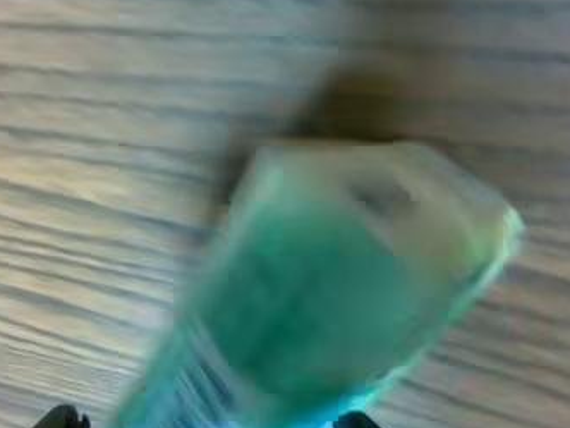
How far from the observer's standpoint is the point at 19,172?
0.126 m

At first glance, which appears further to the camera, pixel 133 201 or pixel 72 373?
pixel 72 373

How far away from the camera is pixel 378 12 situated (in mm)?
104

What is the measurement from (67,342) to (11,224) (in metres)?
0.036

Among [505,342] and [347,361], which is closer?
[347,361]

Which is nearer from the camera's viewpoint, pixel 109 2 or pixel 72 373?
pixel 109 2

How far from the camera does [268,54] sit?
10.9cm

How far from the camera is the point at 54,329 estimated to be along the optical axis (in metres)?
0.143

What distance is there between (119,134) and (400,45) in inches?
2.37

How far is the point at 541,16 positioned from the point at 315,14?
39 mm

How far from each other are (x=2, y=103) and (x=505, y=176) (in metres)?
0.107

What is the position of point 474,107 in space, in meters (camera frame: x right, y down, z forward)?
(0.035, -0.020, 0.108)

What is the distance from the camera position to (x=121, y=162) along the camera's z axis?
121mm

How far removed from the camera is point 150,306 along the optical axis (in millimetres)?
136

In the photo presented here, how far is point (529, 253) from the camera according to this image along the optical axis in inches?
4.65

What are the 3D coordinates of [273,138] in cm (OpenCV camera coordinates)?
(-0.3, -1.5, 11.5)

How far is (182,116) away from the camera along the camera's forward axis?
116mm

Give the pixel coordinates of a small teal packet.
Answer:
(306, 322)
